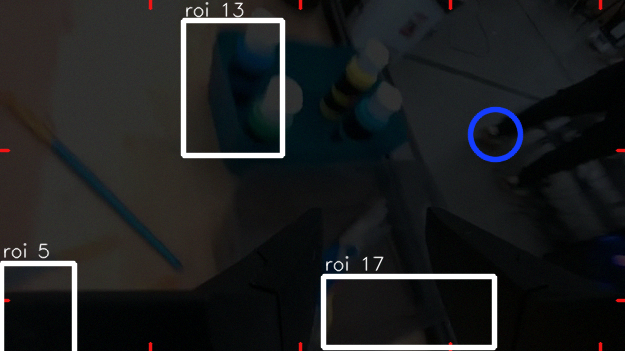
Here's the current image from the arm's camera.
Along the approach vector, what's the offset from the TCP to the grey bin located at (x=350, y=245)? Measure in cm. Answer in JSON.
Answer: {"value_cm": 18.1}
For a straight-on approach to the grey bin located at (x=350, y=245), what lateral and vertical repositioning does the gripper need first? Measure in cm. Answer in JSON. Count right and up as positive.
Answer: {"right_cm": -0.2, "up_cm": -13.2}
